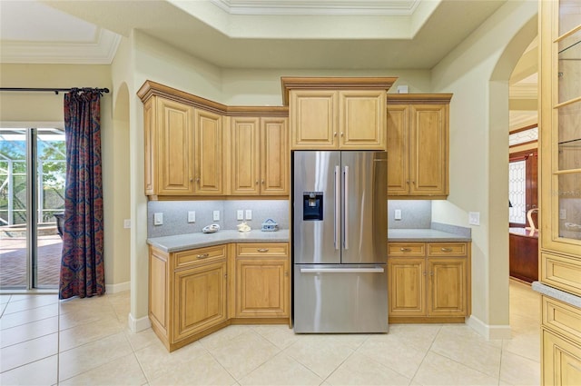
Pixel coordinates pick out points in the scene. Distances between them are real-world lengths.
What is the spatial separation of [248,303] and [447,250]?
2.19 meters

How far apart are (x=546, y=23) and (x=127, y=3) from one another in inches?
123

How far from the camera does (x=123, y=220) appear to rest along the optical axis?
3516mm

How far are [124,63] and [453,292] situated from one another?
4488 millimetres

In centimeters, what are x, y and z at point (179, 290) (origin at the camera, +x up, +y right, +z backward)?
(-88, -101, -223)

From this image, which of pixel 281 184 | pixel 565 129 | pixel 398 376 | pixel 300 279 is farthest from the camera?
pixel 281 184

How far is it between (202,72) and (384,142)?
2375mm

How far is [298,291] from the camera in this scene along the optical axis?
2.49 metres

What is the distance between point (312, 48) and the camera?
2.89 metres

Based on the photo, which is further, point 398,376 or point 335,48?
point 335,48

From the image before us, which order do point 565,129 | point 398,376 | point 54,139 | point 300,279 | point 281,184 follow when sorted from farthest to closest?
point 54,139 > point 281,184 > point 300,279 > point 398,376 > point 565,129

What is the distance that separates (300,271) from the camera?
8.13 ft

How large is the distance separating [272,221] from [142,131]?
176 cm

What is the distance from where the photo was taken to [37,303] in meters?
3.17

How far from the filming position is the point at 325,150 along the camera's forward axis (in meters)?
2.52

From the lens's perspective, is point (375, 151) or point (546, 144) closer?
point (546, 144)

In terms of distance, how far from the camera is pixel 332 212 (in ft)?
8.04

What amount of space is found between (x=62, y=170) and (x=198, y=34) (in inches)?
113

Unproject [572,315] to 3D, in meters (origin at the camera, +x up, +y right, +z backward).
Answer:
(-0.64, 1.47, -1.28)

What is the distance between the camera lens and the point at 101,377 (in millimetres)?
1896

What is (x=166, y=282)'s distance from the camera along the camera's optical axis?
223 cm

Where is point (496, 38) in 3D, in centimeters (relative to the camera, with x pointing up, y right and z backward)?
(145, 194, -232)

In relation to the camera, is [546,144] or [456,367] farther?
[456,367]
